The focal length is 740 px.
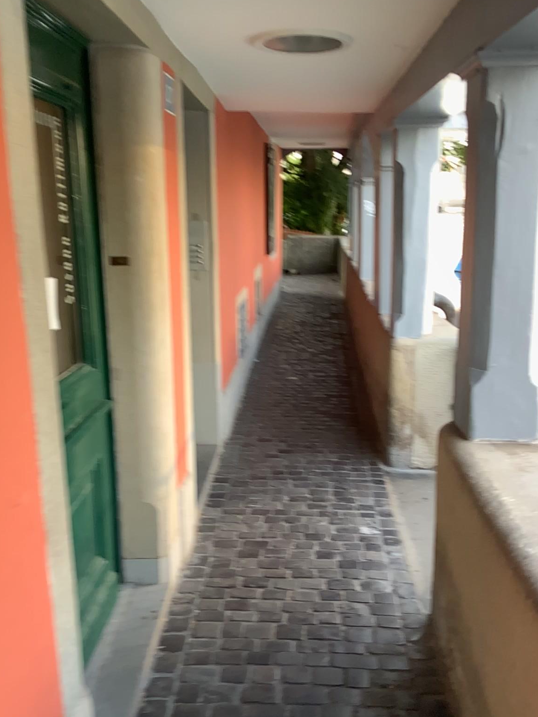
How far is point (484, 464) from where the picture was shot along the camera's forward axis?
2075mm

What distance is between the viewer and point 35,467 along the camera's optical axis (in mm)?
1399

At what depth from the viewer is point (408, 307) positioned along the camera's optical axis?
3.98 metres

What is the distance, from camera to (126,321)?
264 cm

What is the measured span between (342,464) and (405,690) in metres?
2.08

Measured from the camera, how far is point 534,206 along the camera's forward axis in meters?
2.16

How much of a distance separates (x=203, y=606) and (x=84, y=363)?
3.35 ft

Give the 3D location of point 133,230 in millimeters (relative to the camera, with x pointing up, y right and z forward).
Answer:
(438, -467, 2571)

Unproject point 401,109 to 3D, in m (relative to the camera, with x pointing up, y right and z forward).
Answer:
(1.28, 0.68, 3.84)

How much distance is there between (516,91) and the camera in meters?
2.09

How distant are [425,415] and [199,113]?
209cm

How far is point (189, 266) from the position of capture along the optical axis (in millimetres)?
4099

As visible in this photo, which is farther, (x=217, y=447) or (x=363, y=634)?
(x=217, y=447)

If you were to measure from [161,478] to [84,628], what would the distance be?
746 mm

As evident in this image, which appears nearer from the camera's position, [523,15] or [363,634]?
[523,15]

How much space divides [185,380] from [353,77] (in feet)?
5.53

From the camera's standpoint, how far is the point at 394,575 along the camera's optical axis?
296cm

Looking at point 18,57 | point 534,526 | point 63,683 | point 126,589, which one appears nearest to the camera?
point 18,57

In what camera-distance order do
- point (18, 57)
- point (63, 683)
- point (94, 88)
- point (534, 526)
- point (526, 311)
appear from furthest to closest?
point (94, 88), point (526, 311), point (534, 526), point (63, 683), point (18, 57)

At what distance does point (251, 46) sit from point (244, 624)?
218 centimetres

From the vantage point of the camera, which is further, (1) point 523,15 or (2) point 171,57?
(2) point 171,57

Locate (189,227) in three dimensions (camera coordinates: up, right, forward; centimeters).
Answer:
(72, -44, 409)

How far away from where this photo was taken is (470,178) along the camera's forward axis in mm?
2208
